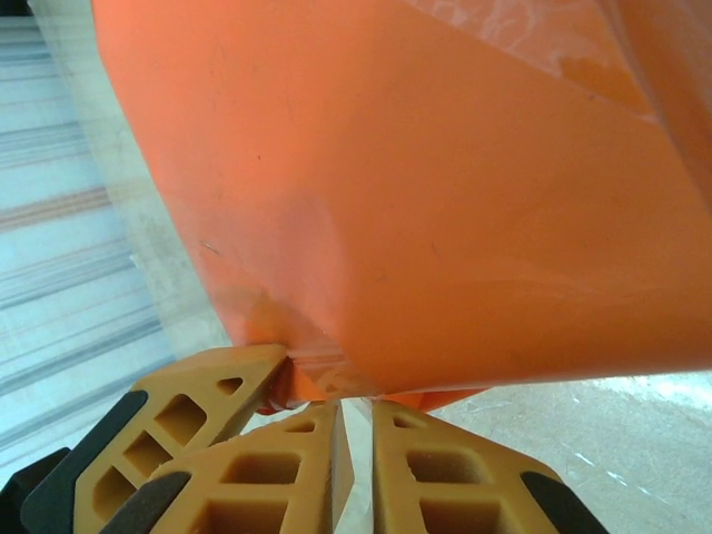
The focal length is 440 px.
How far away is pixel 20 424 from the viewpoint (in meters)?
0.629

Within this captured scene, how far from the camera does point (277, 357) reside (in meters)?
0.118

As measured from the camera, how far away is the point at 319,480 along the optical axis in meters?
0.063

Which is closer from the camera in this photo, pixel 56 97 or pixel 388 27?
pixel 388 27

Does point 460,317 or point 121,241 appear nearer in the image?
point 460,317

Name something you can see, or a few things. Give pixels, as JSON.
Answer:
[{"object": "clear tape strip", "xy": [317, 362]}]

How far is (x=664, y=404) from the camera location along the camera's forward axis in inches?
4.66

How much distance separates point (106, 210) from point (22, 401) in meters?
0.304

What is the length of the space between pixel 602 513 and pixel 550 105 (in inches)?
6.26

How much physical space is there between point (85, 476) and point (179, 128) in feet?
0.301

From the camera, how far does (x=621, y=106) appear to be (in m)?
0.040

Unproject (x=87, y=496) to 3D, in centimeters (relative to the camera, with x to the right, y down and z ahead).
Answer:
(-6.5, 5.7, 10.6)

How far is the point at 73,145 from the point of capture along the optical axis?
0.676 meters

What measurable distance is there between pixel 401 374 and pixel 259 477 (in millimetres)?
30

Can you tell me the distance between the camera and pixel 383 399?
92 mm

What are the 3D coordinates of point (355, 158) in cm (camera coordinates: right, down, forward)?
(0.0, -1.6, 6.5)

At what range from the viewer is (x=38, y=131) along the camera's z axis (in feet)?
2.133

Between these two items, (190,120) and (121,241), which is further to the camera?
(121,241)
